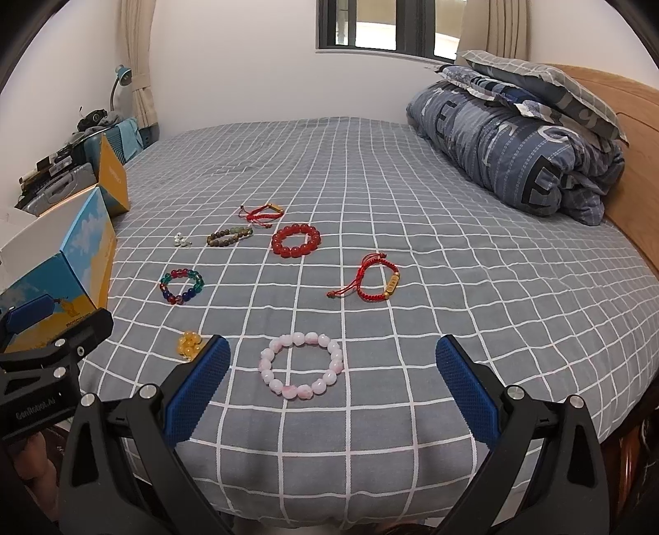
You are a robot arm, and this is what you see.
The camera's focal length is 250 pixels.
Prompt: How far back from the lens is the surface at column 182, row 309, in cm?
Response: The camera is 24.8 centimetres from the surface at column 182, row 309.

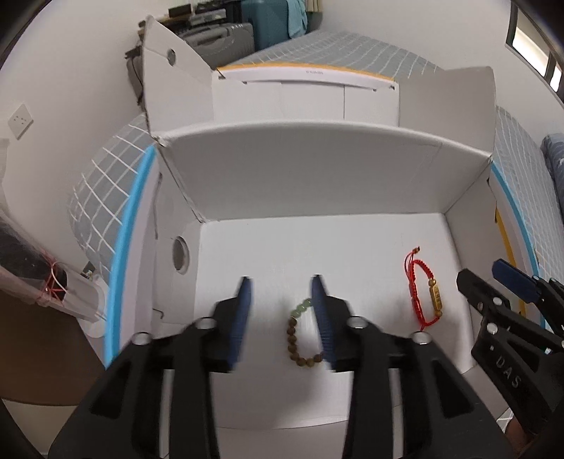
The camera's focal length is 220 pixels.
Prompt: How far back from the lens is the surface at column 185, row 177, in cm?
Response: The camera is 16.9 centimetres from the surface at column 185, row 177.

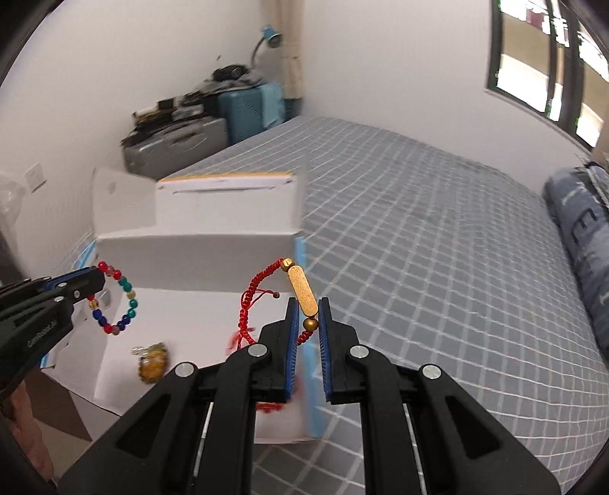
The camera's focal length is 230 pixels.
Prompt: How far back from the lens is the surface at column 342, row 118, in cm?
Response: The camera is 114.1 centimetres from the surface at column 342, row 118.

